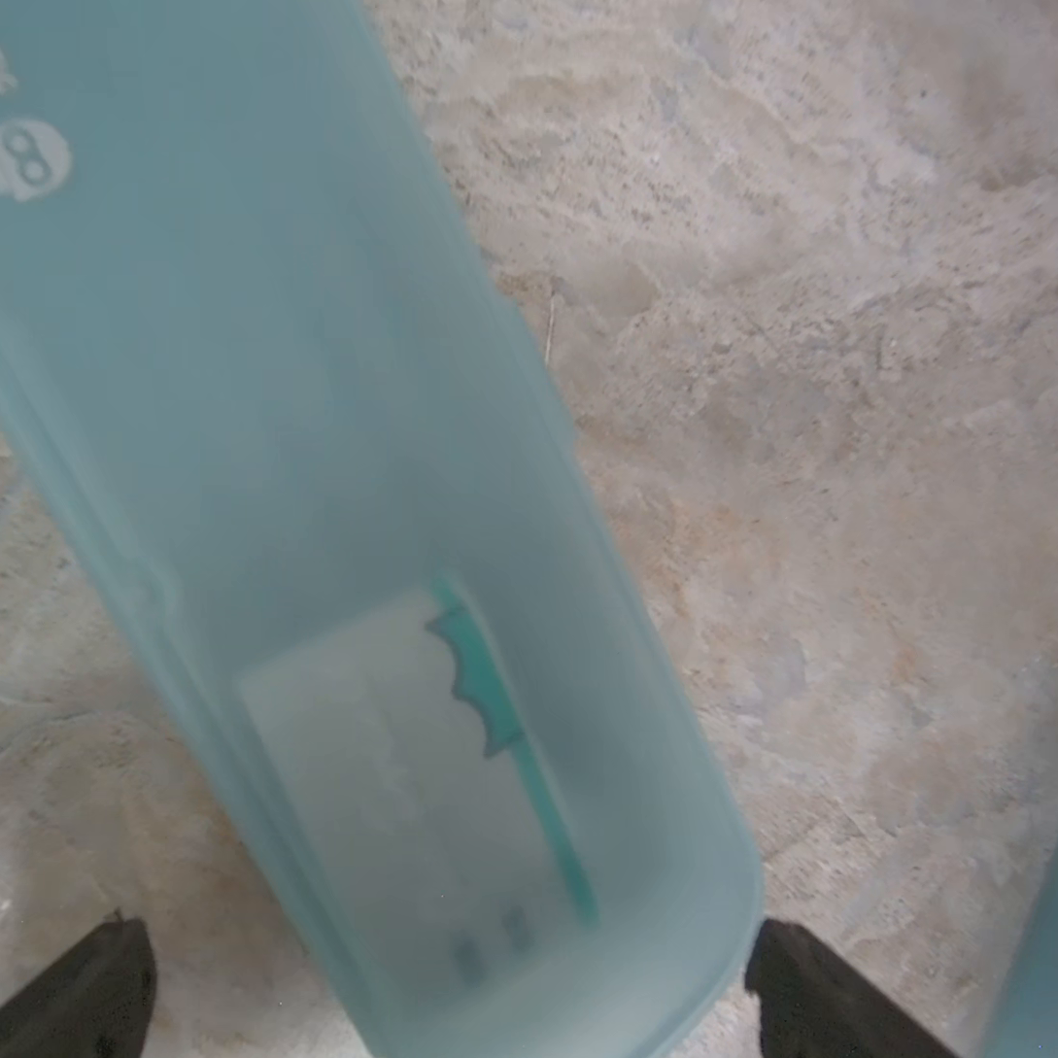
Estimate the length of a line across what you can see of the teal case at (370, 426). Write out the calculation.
True span: about 8.6 cm
Opposite edges: (96, 586), (529, 334)
Span in the image = sqrt((529 - 96)^2 + (586 - 334)^2) = 501 px
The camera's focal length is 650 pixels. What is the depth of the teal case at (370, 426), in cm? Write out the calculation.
Depth = focal length * true span / span in the image = 650 * 8.6 / 501 = 11.2 cm
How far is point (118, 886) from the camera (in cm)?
10.3
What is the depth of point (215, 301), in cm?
10.9
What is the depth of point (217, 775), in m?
0.107
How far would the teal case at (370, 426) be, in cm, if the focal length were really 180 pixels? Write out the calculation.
Depth = focal length * true span / span in the image = 180 * 8.6 / 501 = 3.1 cm
